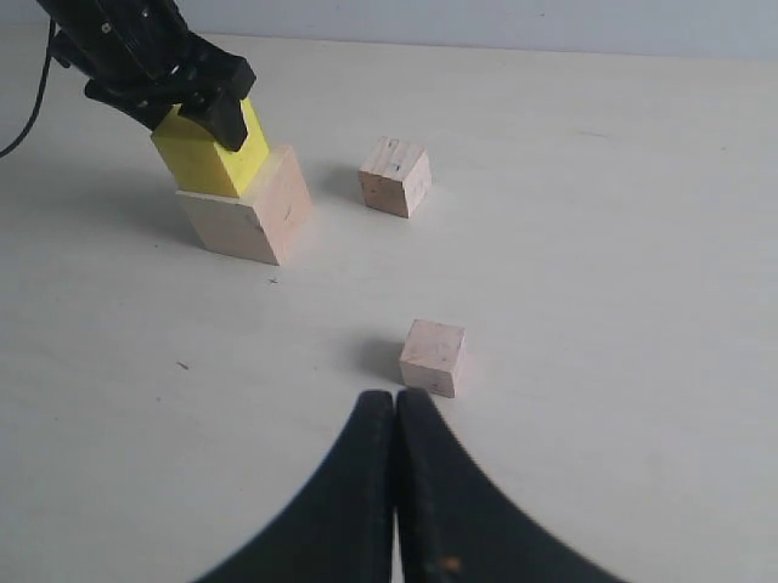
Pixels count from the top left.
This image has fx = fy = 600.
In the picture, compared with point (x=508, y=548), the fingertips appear higher.
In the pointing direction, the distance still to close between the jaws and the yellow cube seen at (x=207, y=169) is 38.6 cm.
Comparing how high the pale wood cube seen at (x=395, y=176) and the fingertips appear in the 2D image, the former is higher.
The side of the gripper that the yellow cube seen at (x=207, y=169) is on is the left.
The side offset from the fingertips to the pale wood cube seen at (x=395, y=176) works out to 1.1 cm to the right.
